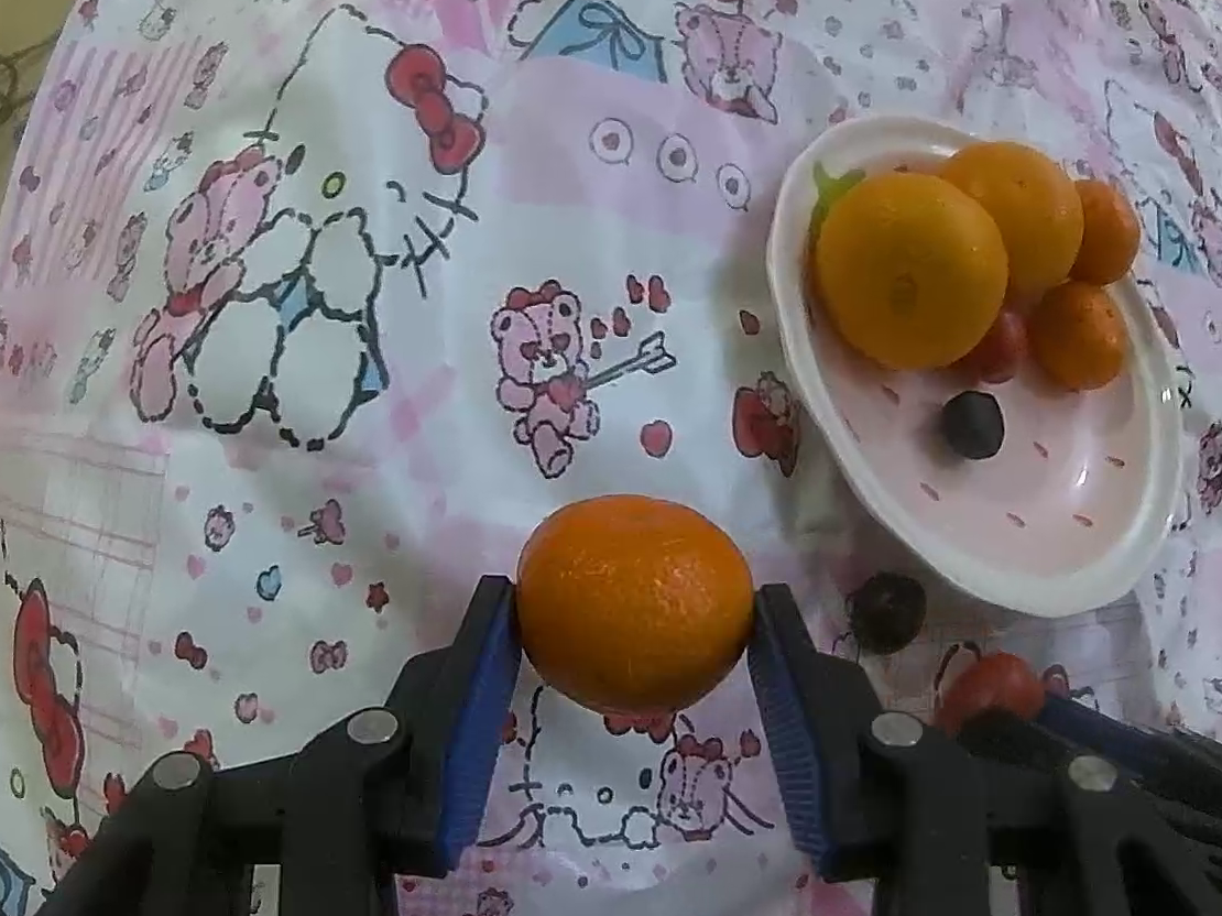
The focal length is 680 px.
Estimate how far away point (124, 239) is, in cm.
16.4
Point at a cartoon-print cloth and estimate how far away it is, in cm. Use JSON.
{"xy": [440, 76], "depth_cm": 19.0}
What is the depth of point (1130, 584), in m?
0.185
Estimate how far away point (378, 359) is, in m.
0.154
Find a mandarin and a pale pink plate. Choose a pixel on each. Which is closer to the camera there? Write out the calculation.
Mandarin: pixel (636, 593), depth ~ 10.5 cm
Pale pink plate: pixel (1058, 523), depth ~ 21.4 cm
Depths: 10.5 < 21.4
Closer to the camera: mandarin
